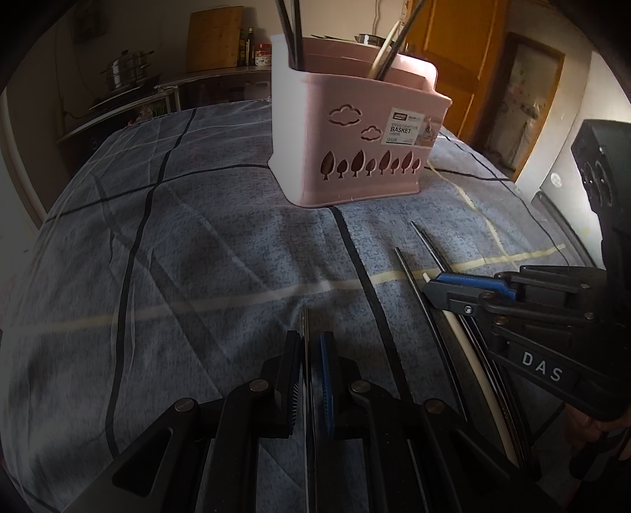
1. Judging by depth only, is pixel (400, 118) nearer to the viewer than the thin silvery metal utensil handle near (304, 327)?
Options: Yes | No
No
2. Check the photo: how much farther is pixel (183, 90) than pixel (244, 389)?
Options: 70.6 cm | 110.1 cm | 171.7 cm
70.6 cm
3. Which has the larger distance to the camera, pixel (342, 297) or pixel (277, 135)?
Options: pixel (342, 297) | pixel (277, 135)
pixel (277, 135)
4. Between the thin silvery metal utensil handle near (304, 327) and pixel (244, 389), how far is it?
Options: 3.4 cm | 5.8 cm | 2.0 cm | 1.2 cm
5.8 cm
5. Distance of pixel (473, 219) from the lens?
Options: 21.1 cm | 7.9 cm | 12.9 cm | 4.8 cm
21.1 cm
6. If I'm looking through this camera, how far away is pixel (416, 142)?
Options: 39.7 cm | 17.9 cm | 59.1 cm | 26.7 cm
17.9 cm
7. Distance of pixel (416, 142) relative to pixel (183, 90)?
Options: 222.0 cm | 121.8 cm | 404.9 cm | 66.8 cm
121.8 cm
